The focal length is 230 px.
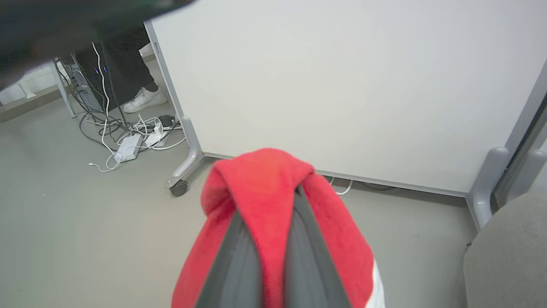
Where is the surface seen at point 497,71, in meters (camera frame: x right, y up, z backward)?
(0.472, 0.173, -0.449)

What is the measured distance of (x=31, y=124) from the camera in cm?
170.6

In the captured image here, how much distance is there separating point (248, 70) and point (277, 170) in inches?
25.12

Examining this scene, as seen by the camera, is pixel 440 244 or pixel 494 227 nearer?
pixel 494 227

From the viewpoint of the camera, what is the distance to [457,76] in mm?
483

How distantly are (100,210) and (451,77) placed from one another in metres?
1.194

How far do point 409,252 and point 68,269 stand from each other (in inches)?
39.38

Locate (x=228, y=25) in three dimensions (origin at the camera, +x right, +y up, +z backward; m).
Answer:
(-0.123, 0.349, -0.604)

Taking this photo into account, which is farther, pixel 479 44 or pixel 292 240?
pixel 479 44

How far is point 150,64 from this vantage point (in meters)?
1.804

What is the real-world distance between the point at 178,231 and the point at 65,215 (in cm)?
51.5

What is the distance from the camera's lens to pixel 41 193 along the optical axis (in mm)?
986

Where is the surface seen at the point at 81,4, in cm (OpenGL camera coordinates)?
(-5.7, 4.5, -6.4)

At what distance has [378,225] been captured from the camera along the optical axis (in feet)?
2.245

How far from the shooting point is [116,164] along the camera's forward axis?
3.606 feet

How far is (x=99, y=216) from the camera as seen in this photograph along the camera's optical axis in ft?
2.765

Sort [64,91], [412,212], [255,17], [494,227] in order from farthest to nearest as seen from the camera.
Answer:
[64,91] → [412,212] → [255,17] → [494,227]

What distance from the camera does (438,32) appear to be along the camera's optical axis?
0.449 m

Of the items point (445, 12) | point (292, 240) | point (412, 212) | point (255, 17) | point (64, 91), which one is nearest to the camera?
point (292, 240)

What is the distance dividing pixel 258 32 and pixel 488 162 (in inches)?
27.08

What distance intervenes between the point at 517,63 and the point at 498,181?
12.97 inches

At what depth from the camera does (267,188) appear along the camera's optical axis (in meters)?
0.074

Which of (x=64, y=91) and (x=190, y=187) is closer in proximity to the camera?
(x=190, y=187)
